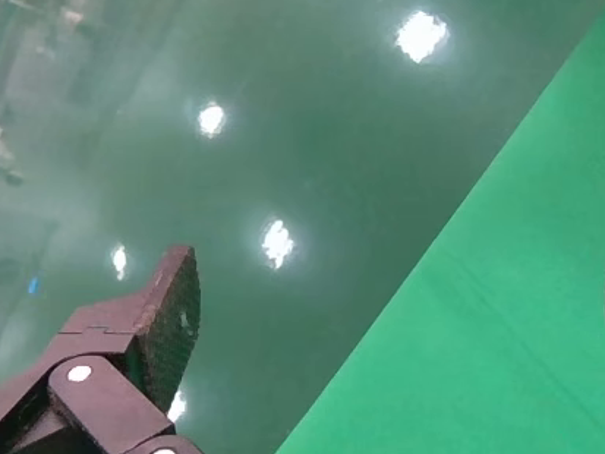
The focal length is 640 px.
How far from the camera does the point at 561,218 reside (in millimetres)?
325

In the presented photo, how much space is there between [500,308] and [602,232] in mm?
70

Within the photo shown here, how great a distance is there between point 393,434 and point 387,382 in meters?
0.03

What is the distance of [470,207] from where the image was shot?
1.213 feet

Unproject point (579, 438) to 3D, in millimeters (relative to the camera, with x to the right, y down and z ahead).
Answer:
(136, 104, 299)

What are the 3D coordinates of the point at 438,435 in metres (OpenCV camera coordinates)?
(0.079, 0.121, 0.361)

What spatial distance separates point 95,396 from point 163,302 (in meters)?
0.03

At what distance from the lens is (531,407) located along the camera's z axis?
12.63 inches

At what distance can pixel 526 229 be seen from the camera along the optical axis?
0.34 metres

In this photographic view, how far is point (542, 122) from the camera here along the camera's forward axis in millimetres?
343

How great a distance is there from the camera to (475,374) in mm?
349

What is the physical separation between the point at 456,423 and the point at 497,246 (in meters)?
0.10

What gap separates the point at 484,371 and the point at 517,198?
0.10 metres

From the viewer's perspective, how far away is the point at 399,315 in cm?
39.6

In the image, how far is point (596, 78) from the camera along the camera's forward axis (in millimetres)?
324

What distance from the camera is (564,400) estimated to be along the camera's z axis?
1.010ft

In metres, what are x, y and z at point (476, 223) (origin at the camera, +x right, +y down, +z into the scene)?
(0.102, -0.002, 0.365)
